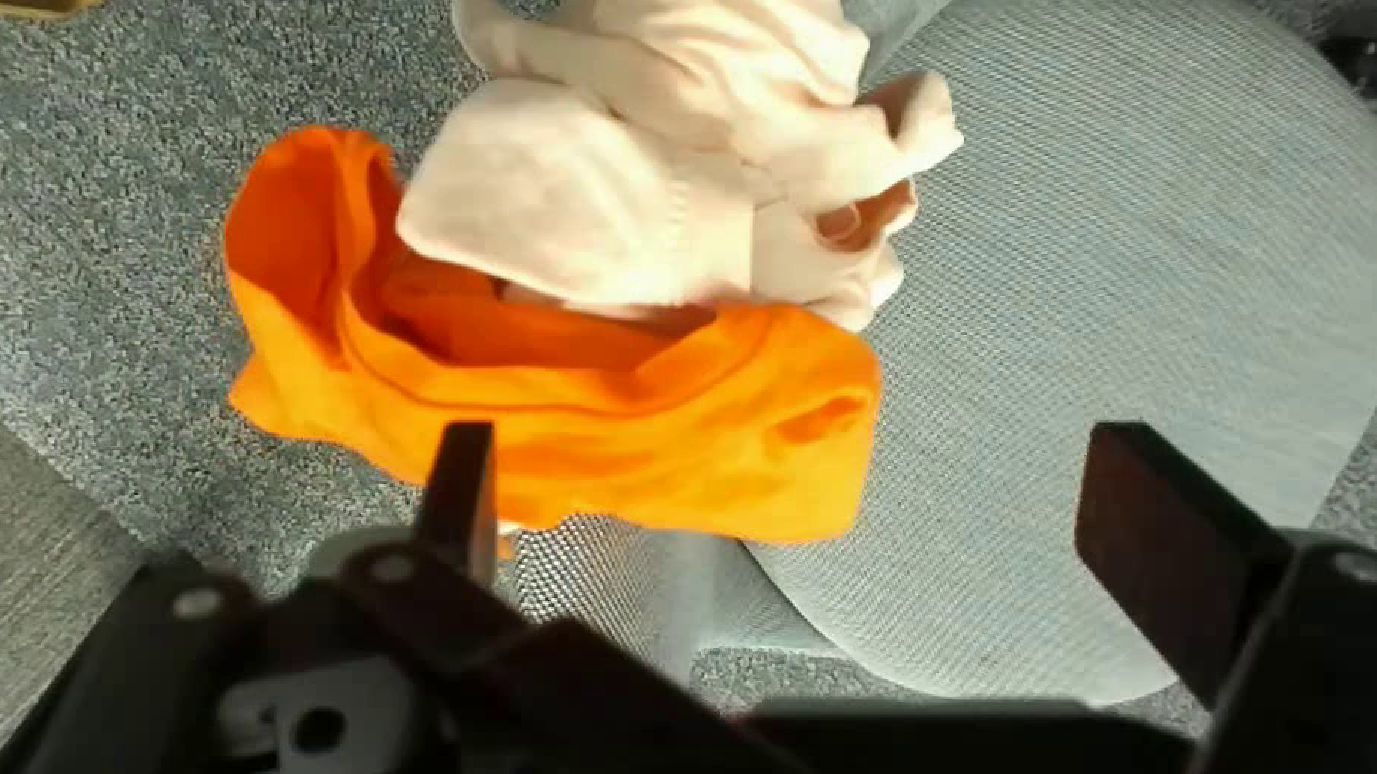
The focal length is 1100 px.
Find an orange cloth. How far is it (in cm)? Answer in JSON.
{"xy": [696, 429], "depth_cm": 26.2}
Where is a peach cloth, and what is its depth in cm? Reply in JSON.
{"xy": [630, 174], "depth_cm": 24.5}
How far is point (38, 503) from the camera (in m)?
1.144
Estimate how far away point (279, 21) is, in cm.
104.6
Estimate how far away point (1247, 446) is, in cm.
66.5
